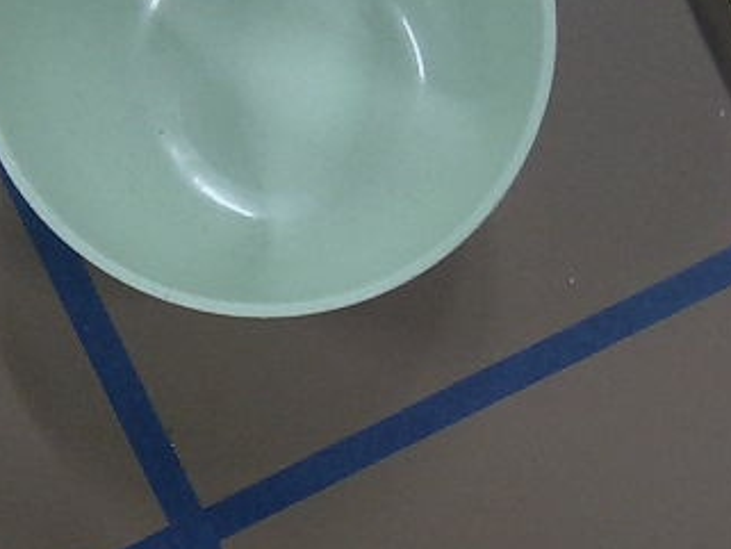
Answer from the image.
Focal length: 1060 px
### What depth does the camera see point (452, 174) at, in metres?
0.263 metres.

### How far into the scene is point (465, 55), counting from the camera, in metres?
0.272 metres.

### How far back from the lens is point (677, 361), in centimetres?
29.7 centimetres.

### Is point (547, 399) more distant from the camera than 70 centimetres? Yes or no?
No.

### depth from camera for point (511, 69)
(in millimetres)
255 millimetres.

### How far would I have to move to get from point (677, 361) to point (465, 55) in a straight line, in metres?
0.105 metres.

